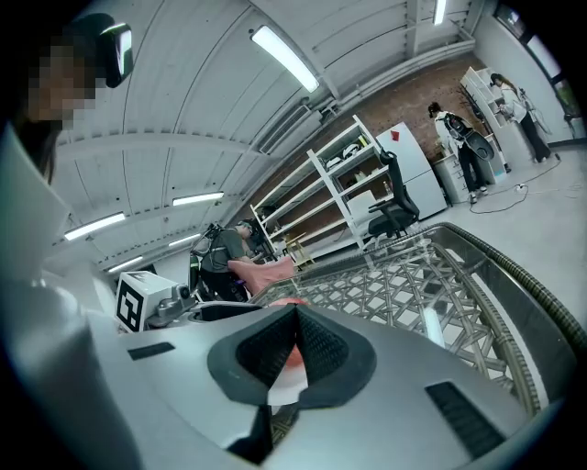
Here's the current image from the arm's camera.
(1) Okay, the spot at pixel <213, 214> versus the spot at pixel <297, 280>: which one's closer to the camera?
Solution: The spot at pixel <297, 280>.
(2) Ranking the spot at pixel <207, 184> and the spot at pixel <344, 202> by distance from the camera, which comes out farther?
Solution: The spot at pixel <207, 184>.
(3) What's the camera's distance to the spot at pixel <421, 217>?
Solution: Approximately 1.74 m.
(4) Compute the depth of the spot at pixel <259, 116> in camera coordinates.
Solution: Approximately 1.92 m.
